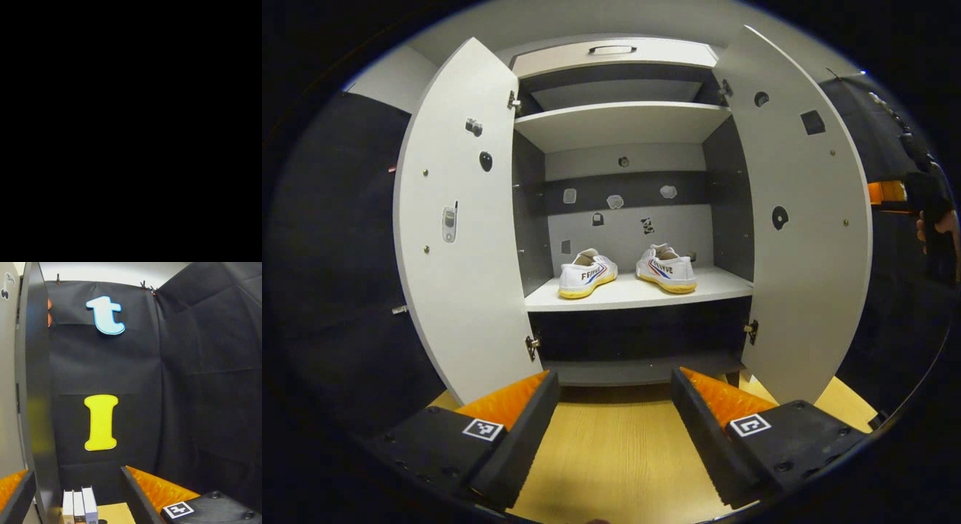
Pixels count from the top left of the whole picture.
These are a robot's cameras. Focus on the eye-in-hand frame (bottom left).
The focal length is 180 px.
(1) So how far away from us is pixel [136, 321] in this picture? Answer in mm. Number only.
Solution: 899
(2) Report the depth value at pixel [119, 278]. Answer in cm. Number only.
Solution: 92.3
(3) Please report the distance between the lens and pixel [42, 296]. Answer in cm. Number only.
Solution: 41.7
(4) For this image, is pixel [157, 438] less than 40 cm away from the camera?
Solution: No.
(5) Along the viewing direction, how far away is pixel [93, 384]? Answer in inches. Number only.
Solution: 30.4
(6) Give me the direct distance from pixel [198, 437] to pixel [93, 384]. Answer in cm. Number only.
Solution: 56.0
